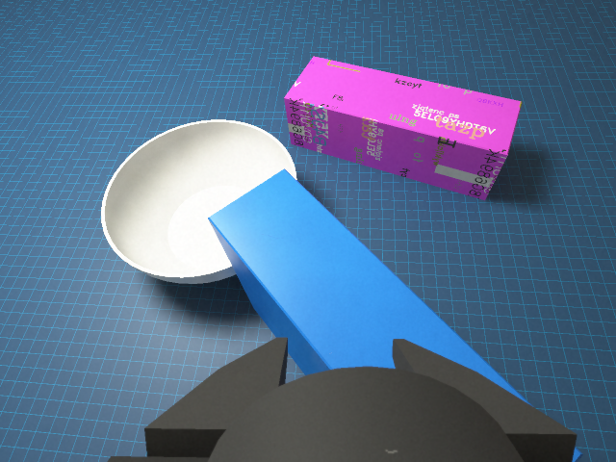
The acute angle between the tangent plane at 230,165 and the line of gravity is 39 deg.
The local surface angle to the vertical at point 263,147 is 19 deg.
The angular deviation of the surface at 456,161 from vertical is 0 deg.
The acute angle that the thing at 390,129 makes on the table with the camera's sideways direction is 25 deg.
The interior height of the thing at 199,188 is 4.9 cm.
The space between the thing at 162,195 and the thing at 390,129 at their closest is 3.6 cm.
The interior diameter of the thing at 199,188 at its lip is 13.8 cm.
